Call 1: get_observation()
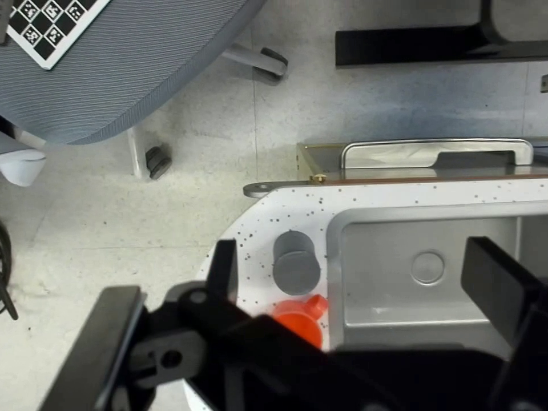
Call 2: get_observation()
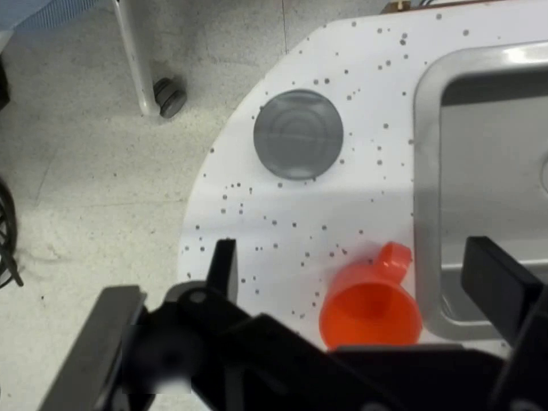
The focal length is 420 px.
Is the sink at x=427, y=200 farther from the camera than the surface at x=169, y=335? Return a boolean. True
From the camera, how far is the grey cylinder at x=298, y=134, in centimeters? Roughly 25.3 cm from the viewpoint.
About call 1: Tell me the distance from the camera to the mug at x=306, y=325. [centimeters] I'd say 39.6 cm.
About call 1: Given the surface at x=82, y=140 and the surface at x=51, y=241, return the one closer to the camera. That would be the surface at x=82, y=140.
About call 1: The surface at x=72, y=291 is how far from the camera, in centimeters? It's about 105.4 cm away.
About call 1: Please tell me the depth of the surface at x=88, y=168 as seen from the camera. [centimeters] 99.0 cm or so.
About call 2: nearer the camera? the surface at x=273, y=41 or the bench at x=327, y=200 The bench at x=327, y=200, it seems.
